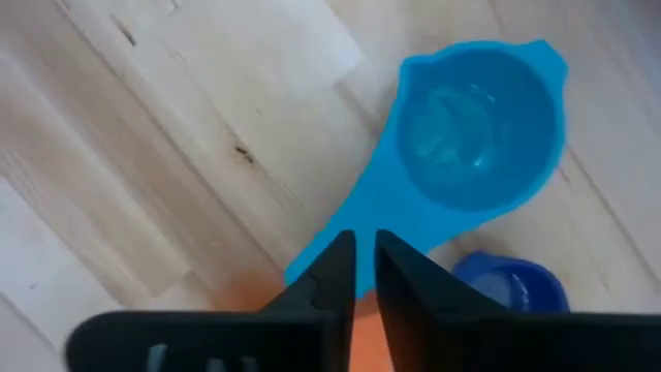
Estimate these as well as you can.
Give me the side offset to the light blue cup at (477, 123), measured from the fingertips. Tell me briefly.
5.3 centimeters to the right, more or less.
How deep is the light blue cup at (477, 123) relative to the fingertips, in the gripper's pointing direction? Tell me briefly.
Still 5.2 centimeters.
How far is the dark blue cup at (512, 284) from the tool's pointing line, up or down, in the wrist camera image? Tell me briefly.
Around 4.3 centimeters down, I think.
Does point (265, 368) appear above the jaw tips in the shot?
No.
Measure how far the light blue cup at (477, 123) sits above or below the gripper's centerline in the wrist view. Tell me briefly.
Approximately 3.0 centimeters up.
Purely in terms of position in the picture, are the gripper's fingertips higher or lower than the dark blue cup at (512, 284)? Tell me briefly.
The gripper's fingertips are higher in the picture.
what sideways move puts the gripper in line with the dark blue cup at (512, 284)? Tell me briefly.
That's 7.3 centimeters to the right.
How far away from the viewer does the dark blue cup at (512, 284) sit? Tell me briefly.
Its depth is about 15.7 centimeters.
